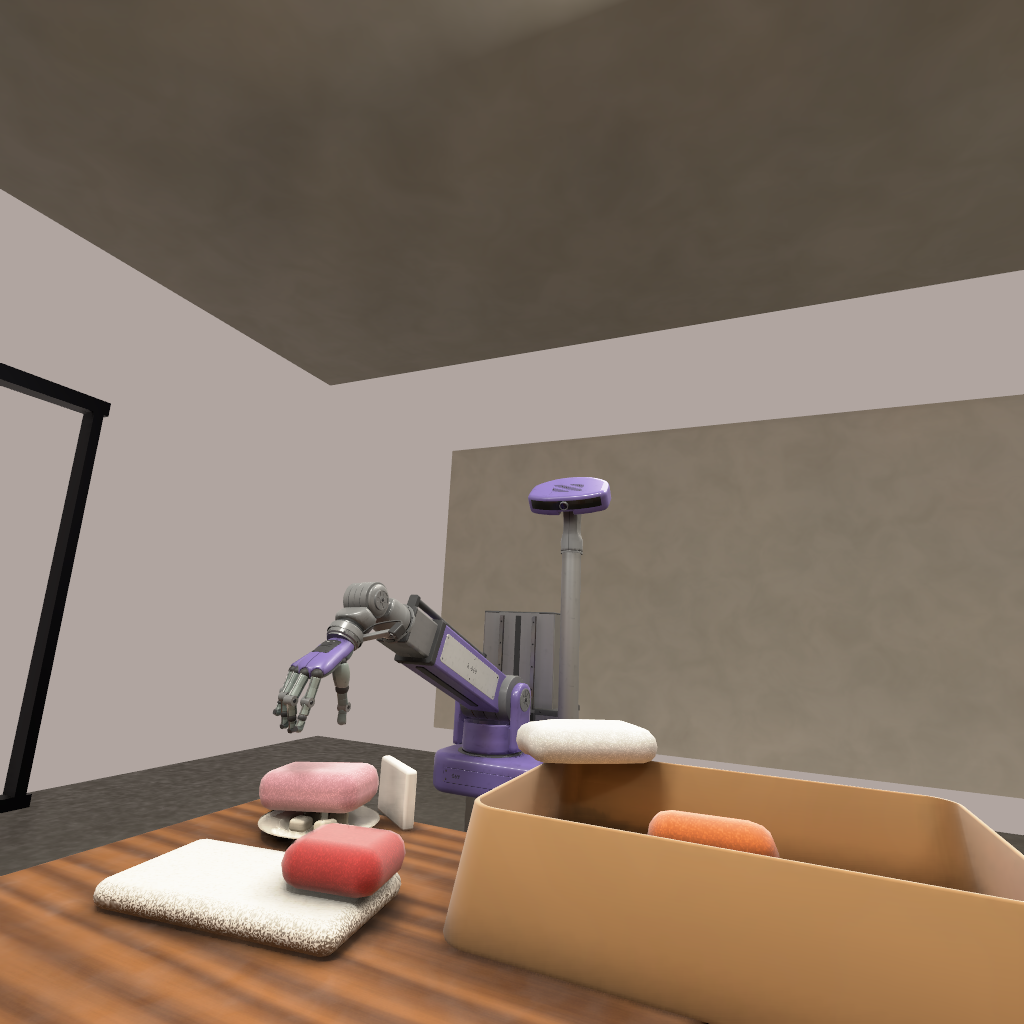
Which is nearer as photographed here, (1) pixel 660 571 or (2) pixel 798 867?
(2) pixel 798 867

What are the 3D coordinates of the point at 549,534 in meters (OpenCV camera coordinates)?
(0.442, 0.265, 6.781)

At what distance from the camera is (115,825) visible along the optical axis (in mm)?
3145

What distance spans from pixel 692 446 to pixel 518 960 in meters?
6.21

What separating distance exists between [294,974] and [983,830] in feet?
2.37

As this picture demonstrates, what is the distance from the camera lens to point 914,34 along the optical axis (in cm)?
213.2

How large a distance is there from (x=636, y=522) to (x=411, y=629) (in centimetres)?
550.5

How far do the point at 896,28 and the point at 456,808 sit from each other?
4403mm

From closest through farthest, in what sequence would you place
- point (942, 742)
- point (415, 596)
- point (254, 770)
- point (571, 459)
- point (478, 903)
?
point (478, 903) < point (415, 596) < point (254, 770) < point (942, 742) < point (571, 459)

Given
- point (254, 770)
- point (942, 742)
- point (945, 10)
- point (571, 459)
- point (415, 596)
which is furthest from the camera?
point (571, 459)

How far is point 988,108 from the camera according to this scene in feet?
7.90

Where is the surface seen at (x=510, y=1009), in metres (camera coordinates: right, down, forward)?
(-0.001, 0.421, 0.486)

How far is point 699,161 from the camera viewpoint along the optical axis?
2736 mm

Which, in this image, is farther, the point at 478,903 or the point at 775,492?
the point at 775,492

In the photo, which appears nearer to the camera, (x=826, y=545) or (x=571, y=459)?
(x=826, y=545)

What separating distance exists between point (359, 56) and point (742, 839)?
289.2 centimetres

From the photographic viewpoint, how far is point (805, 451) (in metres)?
5.85

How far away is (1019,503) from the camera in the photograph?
16.622 feet

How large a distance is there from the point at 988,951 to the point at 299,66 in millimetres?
3142

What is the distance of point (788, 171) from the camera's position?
2.77 metres

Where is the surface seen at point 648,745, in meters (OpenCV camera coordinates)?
(0.202, 0.345, 0.851)

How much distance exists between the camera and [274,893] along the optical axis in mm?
612

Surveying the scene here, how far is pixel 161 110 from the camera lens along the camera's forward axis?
259.1cm
